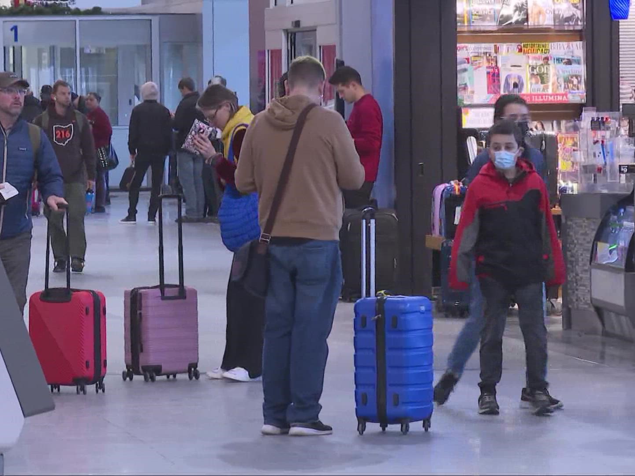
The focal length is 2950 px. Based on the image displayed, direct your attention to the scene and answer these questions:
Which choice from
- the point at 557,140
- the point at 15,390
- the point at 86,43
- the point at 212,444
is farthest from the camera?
the point at 86,43

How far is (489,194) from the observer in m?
13.6

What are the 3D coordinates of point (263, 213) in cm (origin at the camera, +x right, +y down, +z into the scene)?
(-23, -11, 1286)

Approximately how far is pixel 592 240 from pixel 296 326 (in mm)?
7137

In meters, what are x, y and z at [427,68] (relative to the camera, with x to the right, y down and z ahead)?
(0.86, -1.31, 22.89)

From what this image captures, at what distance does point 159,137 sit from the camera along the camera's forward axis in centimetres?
3754

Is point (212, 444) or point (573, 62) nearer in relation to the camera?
point (212, 444)

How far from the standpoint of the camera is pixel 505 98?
17749 mm

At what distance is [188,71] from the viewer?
167ft

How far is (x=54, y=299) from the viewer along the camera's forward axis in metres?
15.0

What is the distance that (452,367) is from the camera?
14142 millimetres

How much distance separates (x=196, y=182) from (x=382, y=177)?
573 inches

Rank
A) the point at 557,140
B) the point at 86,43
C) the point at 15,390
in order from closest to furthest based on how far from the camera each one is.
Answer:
the point at 15,390
the point at 557,140
the point at 86,43

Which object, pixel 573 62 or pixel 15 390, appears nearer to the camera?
pixel 15 390

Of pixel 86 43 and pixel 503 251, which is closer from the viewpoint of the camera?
pixel 503 251

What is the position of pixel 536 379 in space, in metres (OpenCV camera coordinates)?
(1.02, 0.66, 13.80)

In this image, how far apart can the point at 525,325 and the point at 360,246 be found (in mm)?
8921

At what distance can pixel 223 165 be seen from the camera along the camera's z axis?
15.0 meters

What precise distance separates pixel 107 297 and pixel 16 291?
8.32 m

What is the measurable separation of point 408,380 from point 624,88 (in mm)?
11529

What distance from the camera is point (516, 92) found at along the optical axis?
925 inches

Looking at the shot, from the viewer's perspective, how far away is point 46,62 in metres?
50.3

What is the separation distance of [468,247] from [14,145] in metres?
2.57
